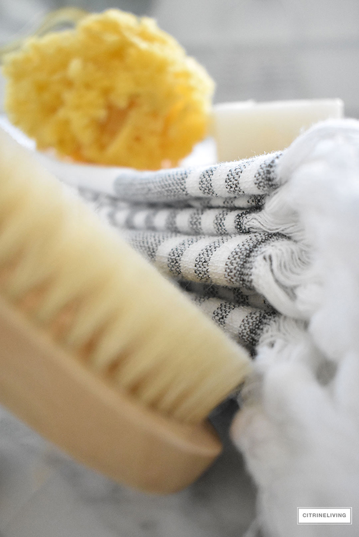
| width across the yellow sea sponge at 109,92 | 12.4 cm. |
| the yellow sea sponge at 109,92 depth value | 31.4 cm. |
